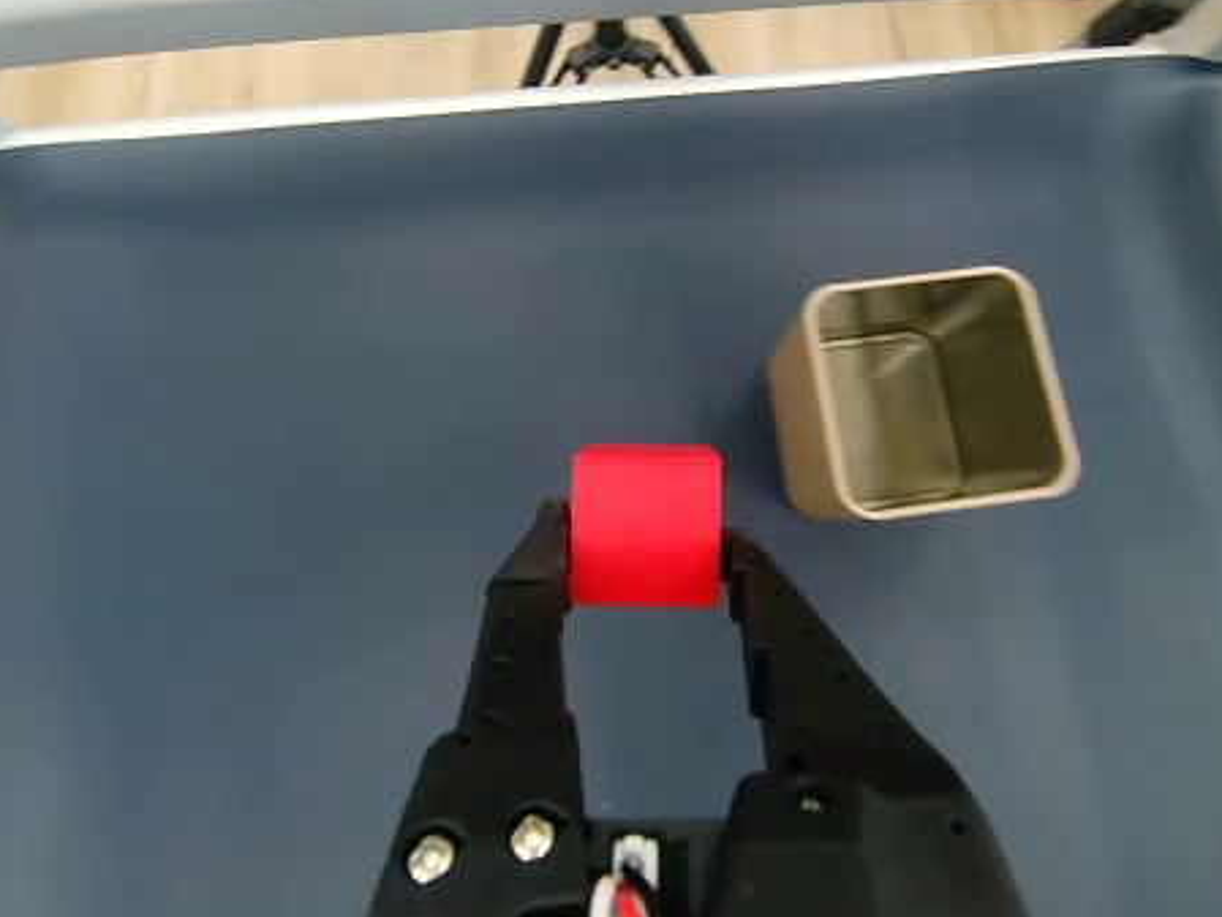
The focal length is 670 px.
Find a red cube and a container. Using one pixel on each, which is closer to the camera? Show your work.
Red cube: pixel (643, 526), depth ≈ 14.0 cm
Container: pixel (926, 393), depth ≈ 28.8 cm
Depths: 14.0 < 28.8
Answer: red cube
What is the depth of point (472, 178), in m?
0.301
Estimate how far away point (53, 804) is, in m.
0.248
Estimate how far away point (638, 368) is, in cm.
28.4
